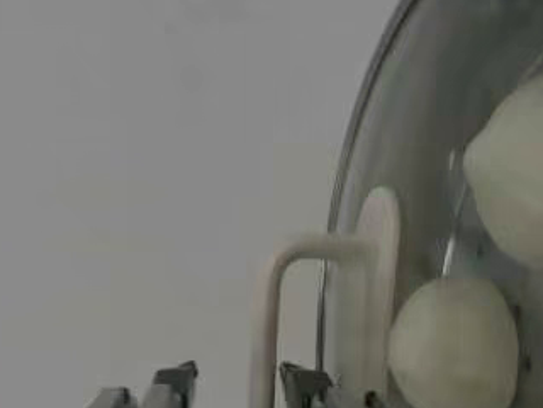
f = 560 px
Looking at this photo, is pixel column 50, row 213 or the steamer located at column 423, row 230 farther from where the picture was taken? The more distant is pixel column 50, row 213.
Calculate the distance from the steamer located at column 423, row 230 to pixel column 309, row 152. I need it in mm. About 224 mm, straight-line.
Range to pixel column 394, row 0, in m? Approximately 0.532 m.
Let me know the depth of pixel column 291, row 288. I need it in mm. Estimated at 505 mm.
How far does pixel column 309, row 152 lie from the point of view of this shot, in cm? Its depth is about 51.2 cm.
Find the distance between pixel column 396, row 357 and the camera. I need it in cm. About 27.9 cm.
